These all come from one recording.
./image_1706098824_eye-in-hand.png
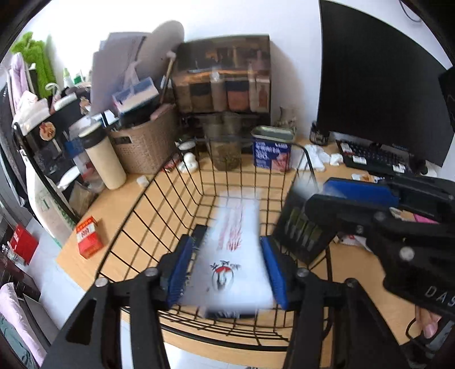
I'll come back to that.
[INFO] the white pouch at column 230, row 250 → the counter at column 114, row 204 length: 37.6 cm
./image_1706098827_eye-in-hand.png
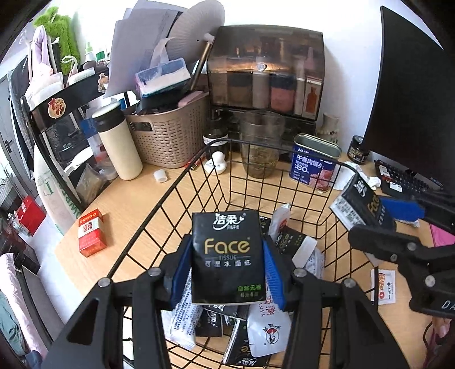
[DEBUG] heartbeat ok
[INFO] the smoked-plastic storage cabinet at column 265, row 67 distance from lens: 26.4 cm
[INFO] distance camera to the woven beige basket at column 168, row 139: 32.5 cm
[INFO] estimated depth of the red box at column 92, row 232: 24.1 cm
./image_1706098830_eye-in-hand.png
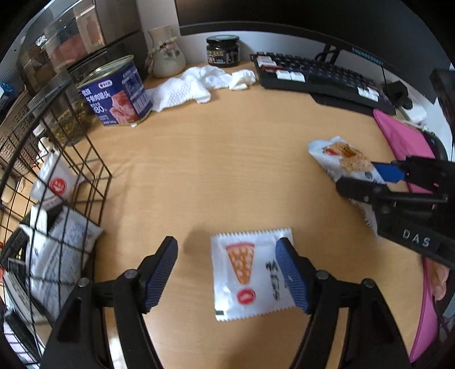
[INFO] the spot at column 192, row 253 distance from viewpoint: 12.6 cm
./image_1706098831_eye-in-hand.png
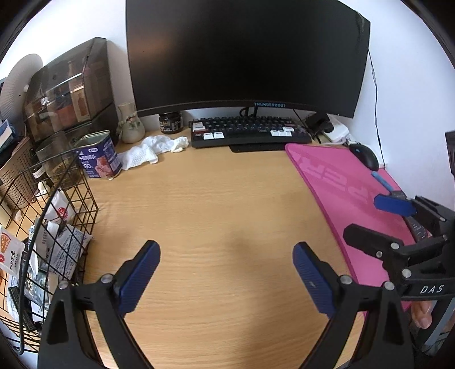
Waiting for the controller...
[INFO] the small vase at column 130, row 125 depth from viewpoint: 37.7 cm
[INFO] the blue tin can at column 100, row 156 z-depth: 26.2 cm
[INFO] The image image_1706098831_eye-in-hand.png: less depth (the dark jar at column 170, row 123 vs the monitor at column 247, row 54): The monitor
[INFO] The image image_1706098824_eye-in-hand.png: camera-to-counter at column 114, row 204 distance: 36.1 cm
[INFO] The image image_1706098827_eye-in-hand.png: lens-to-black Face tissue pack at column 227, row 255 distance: 10.3 cm
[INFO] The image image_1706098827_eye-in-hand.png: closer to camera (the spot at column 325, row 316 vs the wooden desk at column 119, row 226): The spot at column 325, row 316
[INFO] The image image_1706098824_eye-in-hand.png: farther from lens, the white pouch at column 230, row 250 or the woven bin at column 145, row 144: The woven bin
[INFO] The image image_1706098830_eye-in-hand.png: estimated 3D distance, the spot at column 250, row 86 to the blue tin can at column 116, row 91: 19.0 cm
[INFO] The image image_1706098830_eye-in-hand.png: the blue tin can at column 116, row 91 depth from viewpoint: 14.9 cm
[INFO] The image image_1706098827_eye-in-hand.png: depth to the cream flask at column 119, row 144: 30.5 cm
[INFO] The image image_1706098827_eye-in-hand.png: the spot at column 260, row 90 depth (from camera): 30.0 cm
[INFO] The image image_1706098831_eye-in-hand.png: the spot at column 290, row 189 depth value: 29.3 cm
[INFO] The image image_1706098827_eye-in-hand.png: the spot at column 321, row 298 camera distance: 6.0 cm
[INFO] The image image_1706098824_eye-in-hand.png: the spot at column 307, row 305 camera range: 5.4 cm
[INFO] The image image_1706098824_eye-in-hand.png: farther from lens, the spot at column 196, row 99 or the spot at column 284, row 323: The spot at column 196, row 99
